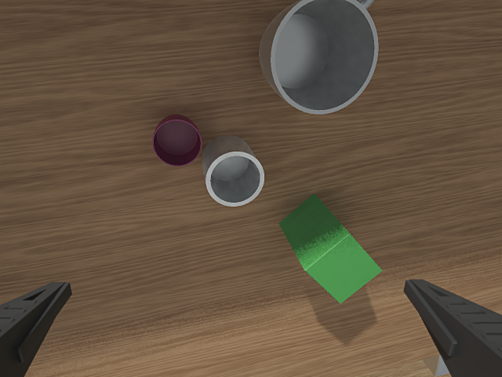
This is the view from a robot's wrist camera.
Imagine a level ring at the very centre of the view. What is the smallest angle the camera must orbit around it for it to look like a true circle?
27°

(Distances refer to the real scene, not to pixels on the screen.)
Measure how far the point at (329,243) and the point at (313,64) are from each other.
18.7 cm

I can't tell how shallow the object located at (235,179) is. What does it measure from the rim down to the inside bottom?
5.7 cm

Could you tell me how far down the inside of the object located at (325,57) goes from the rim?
7.7 cm

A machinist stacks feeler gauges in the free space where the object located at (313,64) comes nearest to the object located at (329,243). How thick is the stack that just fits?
11.9 cm

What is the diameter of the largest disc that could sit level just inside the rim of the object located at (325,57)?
8.6 cm

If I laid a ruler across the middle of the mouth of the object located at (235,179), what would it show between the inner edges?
4.9 cm

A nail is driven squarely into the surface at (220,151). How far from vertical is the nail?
90°

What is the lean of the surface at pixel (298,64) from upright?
90°

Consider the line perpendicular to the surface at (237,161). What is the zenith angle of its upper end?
0°

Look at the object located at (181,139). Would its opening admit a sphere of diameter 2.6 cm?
Yes

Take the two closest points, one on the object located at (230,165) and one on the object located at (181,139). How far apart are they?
1.0 cm

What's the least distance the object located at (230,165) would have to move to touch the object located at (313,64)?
5.9 cm

